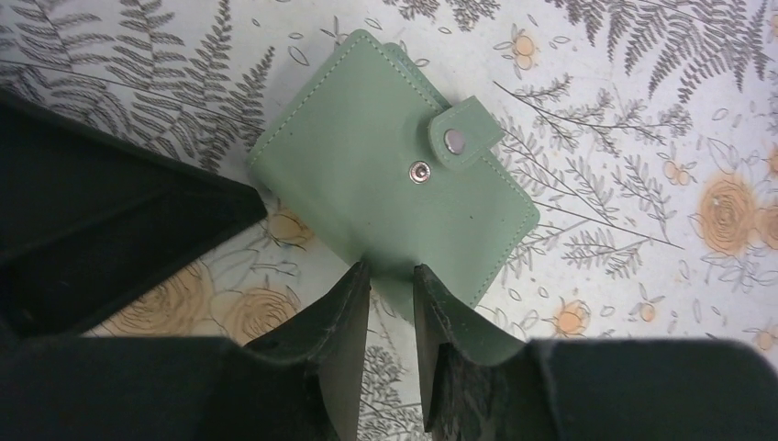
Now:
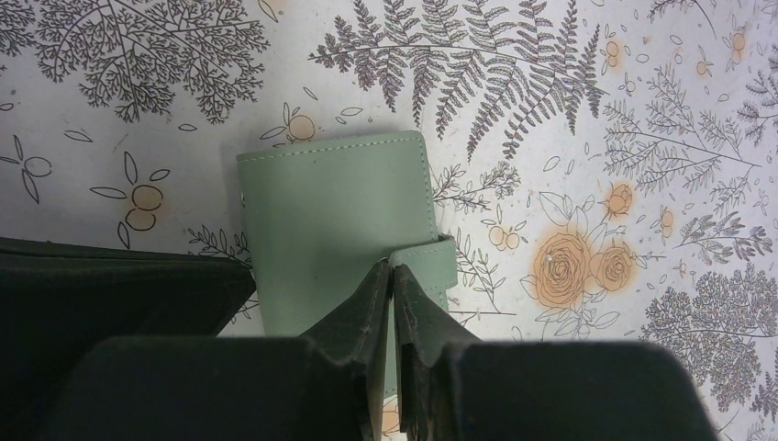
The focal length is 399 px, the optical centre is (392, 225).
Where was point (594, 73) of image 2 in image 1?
[760, 40]
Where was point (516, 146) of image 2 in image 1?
[689, 93]
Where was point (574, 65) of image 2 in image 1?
[743, 31]
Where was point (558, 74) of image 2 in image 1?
[728, 36]
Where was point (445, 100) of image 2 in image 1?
[633, 43]
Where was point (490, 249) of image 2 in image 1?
[664, 181]
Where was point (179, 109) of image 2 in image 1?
[440, 16]
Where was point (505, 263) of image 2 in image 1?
[676, 197]
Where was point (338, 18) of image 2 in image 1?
out of view
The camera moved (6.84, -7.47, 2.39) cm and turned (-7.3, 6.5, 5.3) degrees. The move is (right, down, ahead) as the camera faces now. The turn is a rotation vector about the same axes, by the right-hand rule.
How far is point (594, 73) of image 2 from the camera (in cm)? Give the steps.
In image 1: (760, 40)
Lens distortion: small
Corrected for the turn = (760, 40) rotated by (7.3, -6.5, -5.3) degrees = (686, -37)
Parallax in y = -37 - 73 = -110 px
Pixels from centre = -37 - 225 = -262 px
Depth = (focal length * move down - pixels from centre * move ahead) / parallax = (399 * (-7.47) - (-262) * 2.39) / (-110) = (-2980.53 - (-626.18)) / (-110) = -2354.35 / (-110) = 21.4 cm
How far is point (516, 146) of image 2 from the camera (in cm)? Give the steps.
In image 1: (689, 93)
Lens distortion: small
Corrected for the turn = (689, 93) rotated by (7.3, -6.5, -5.3) degrees = (622, 21)
Parallax in y = 21 - 146 = -125 px
Pixels from centre = 21 - 225 = -204 px
Depth = (focal length * move down - pixels from centre * move ahead) / parallax = (399 * (-7.47) - (-204) * 2.39) / (-125) = (-2980.53 - (-487.56)) / (-125) = -2492.97 / (-125) = 19.9 cm
